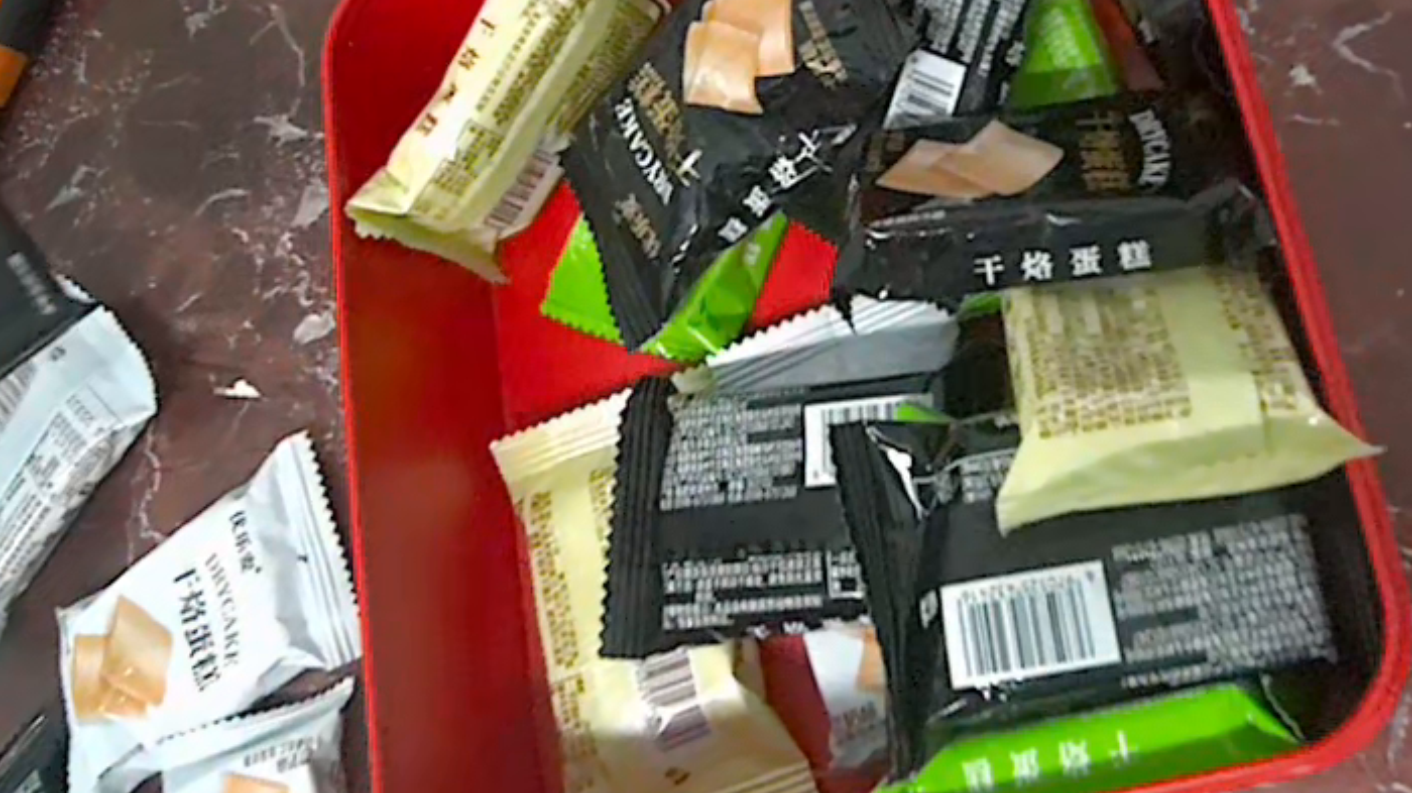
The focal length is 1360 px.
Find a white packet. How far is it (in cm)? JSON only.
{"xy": [232, 608], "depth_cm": 32.9}
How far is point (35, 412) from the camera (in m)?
0.363
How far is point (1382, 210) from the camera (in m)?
0.268
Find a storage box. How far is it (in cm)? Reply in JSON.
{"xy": [448, 356], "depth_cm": 31.1}
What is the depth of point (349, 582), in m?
0.331
